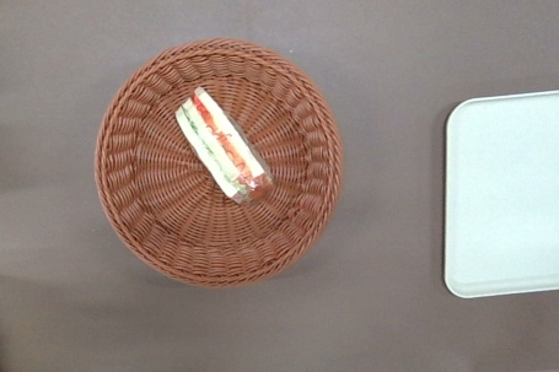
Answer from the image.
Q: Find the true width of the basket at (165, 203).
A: It measures about 289 mm.
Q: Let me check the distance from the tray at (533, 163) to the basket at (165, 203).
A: The distance is about 479 mm.
